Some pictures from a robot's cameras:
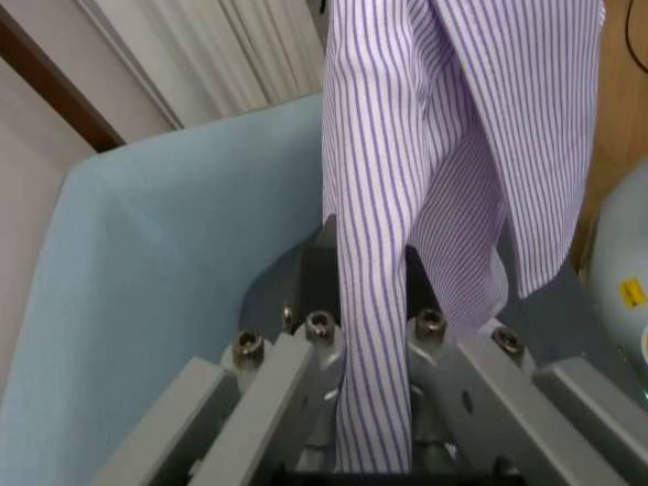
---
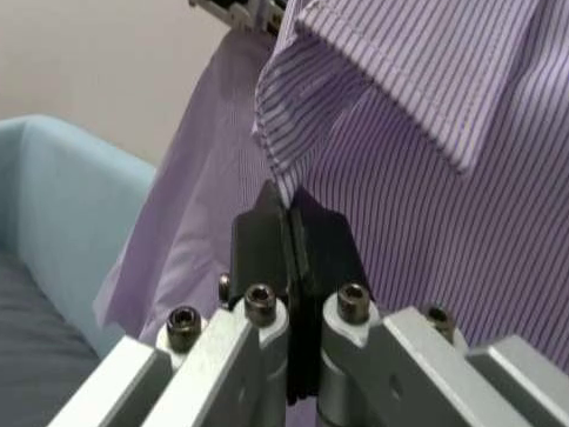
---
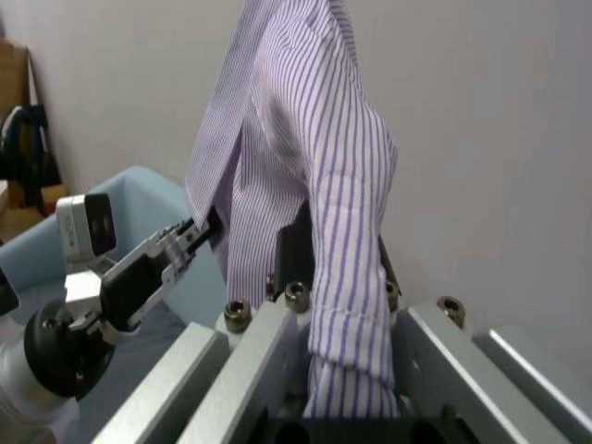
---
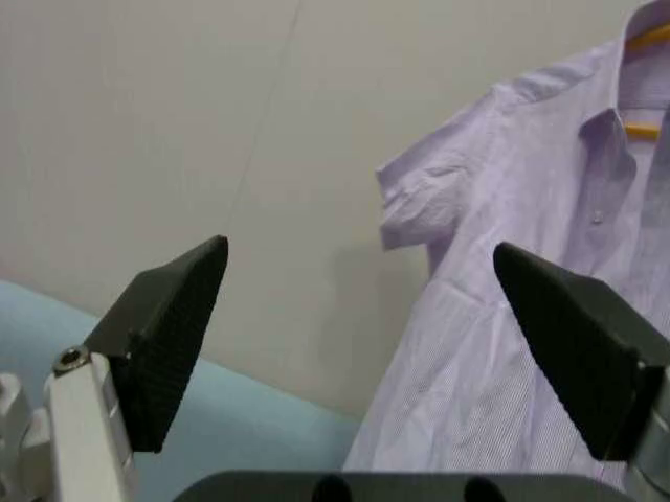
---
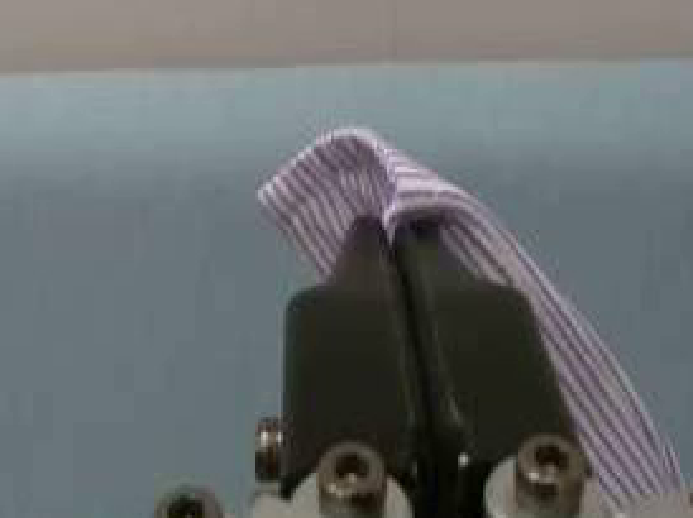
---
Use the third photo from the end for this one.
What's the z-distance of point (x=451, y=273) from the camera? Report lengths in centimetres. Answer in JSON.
{"estimate_cm": 56.6}
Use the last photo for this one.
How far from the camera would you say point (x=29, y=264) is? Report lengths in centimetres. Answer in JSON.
{"estimate_cm": 55.3}
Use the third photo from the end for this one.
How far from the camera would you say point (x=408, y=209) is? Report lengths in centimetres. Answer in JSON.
{"estimate_cm": 60.2}
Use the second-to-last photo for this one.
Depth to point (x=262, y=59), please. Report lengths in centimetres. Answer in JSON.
{"estimate_cm": 57.4}
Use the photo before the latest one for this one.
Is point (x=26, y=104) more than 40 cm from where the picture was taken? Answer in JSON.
{"estimate": true}
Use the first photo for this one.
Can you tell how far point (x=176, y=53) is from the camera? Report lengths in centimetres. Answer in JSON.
{"estimate_cm": 101.3}
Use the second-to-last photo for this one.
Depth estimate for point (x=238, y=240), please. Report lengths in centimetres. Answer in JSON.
{"estimate_cm": 59.5}
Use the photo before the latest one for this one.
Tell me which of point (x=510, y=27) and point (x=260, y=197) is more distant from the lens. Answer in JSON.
{"estimate": "point (x=510, y=27)"}
